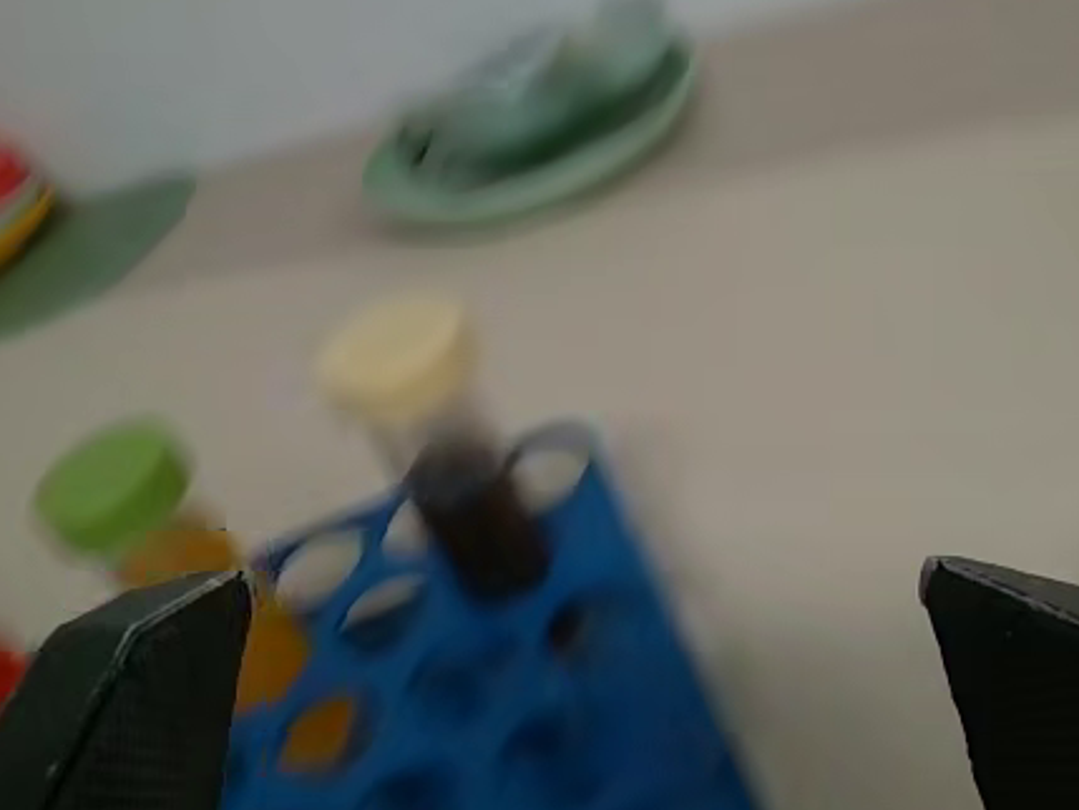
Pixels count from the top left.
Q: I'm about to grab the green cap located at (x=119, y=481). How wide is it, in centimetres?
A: approx. 3.1 centimetres
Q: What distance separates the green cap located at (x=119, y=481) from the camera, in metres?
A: approx. 0.207 metres
